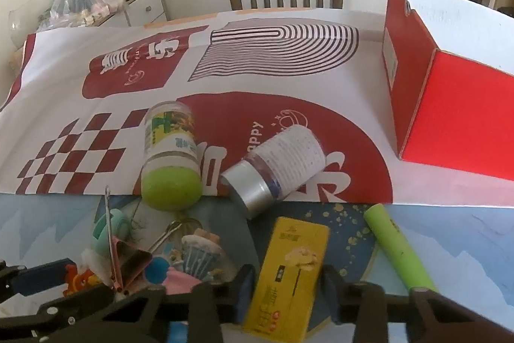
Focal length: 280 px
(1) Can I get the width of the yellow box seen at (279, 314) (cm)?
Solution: 2.8 cm
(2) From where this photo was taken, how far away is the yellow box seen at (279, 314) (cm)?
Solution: 12.4 cm
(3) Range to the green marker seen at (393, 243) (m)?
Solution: 0.171 m
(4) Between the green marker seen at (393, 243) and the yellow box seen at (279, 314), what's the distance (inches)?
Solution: 3.5 in
